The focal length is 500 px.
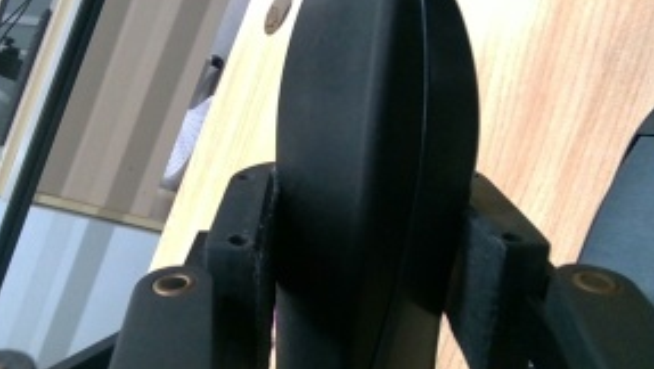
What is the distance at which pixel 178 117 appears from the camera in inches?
60.73

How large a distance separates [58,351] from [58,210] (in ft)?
1.380

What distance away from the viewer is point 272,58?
17.94 inches

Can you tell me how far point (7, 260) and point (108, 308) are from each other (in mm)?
484

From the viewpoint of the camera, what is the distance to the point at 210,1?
1.531 metres

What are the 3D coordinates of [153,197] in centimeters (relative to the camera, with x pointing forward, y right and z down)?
(153.0, -54.6, 3.9)

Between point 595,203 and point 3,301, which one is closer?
point 595,203

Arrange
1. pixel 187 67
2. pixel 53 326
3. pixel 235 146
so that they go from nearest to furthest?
pixel 235 146 < pixel 53 326 < pixel 187 67

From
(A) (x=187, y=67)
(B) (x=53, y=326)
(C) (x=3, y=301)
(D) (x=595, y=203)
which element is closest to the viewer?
(D) (x=595, y=203)

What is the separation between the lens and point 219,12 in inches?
61.26

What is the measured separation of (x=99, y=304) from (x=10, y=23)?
3.440 ft

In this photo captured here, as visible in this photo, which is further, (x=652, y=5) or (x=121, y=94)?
(x=121, y=94)

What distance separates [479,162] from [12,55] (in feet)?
6.265

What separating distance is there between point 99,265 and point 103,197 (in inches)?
7.88

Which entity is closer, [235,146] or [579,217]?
[579,217]

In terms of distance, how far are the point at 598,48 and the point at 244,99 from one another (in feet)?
1.087

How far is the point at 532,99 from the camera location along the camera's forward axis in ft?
0.753

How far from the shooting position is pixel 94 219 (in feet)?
4.525

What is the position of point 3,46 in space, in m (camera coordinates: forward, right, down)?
(1.652, -1.132, -0.482)

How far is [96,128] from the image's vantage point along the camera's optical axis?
1.397m

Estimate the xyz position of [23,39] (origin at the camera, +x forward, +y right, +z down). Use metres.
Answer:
(1.716, -1.099, -0.524)

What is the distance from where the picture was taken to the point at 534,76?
0.232 m

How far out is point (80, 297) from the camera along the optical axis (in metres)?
1.397
